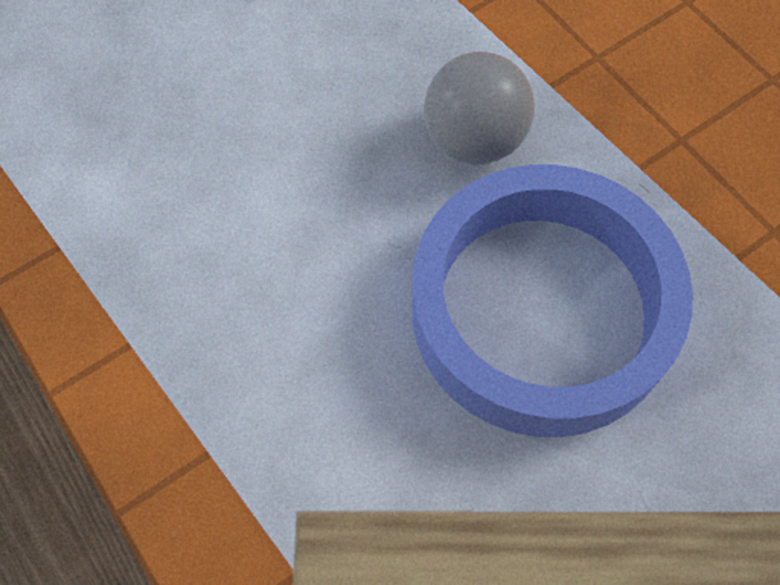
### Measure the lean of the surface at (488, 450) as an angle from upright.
90°

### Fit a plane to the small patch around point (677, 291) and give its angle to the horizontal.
0°

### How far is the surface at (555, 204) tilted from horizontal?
90°

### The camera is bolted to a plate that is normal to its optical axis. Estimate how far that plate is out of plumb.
66°

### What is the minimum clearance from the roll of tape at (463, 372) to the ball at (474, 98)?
9 millimetres

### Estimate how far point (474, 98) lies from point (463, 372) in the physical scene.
101 millimetres

